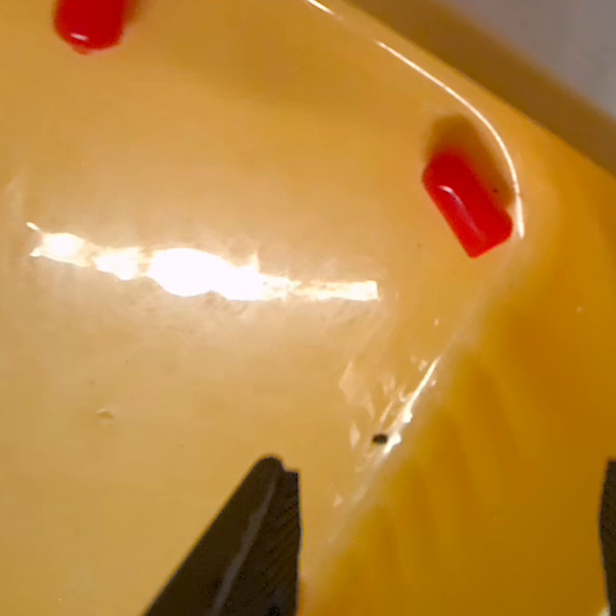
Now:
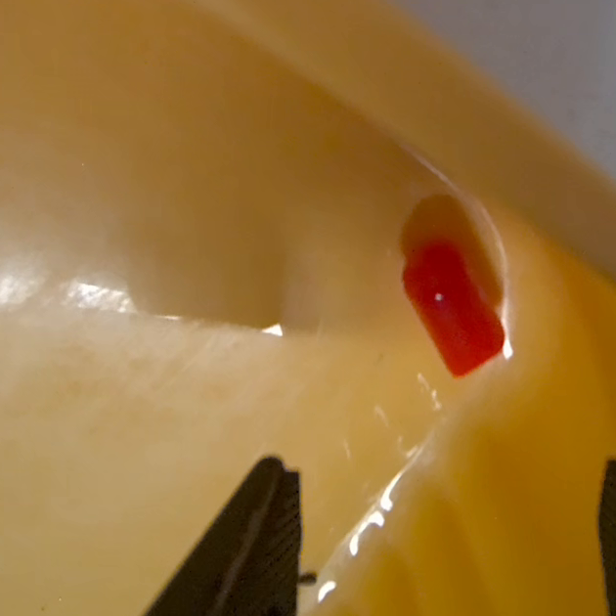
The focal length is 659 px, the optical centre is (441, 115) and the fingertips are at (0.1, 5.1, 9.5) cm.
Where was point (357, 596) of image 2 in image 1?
[418, 449]
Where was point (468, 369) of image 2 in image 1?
[483, 250]
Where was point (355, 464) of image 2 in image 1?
[405, 334]
